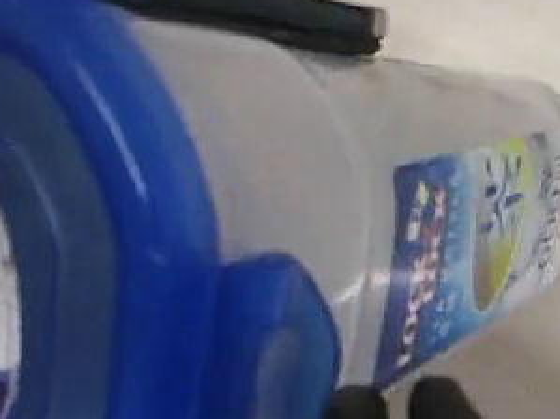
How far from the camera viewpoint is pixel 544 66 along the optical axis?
24.6cm

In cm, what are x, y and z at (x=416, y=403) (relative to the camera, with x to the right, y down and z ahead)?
(1.6, 2.3, 10.7)

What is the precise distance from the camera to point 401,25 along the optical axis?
261 mm

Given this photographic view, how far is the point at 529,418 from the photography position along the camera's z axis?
24.3cm

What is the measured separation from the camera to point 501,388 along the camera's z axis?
0.808ft

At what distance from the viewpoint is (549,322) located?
0.24 meters

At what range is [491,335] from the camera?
248 mm

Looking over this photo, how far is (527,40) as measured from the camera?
24.8 centimetres

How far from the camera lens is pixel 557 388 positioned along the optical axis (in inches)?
9.47

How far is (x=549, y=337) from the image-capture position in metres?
0.24
